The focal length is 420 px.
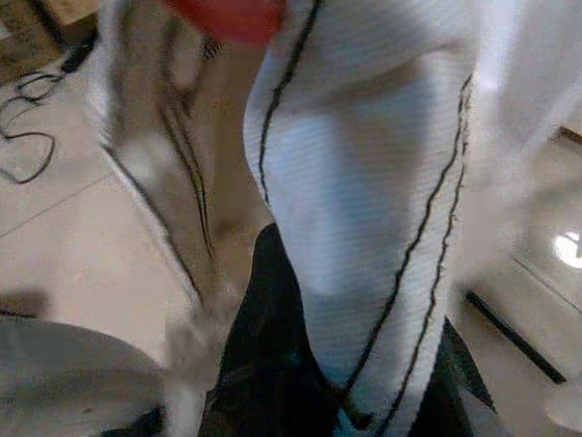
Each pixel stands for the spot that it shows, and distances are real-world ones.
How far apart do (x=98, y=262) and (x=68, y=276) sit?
6.5 cm

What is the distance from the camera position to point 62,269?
2.995 ft

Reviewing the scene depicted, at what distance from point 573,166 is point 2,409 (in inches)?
40.75

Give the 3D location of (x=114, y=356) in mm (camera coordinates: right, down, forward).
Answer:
(-158, 124, 380)

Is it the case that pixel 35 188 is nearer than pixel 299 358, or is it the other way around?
pixel 299 358

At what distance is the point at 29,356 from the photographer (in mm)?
305

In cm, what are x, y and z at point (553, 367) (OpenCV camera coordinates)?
(42.8, 24.4, 68.0)

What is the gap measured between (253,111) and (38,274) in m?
1.026

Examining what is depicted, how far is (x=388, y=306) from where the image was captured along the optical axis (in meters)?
0.057

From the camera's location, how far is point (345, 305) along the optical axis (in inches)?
2.28

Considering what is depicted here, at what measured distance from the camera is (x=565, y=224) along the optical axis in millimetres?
822

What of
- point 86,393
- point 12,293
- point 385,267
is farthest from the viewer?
point 12,293

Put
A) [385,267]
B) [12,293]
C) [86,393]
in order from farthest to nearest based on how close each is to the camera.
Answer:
[12,293], [86,393], [385,267]

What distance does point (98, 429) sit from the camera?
14.53 inches

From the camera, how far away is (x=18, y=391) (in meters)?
0.292

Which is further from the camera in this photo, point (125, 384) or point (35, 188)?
point (35, 188)

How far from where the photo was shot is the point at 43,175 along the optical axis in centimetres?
109.2

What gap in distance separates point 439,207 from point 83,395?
36.8 cm

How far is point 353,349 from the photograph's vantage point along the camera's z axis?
0.058 meters

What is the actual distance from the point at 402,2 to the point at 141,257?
0.911 m

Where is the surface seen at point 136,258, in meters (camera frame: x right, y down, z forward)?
(-0.331, 0.086, 0.899)

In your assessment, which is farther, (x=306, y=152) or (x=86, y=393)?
(x=86, y=393)

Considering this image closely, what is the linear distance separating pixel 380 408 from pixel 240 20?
6.1cm
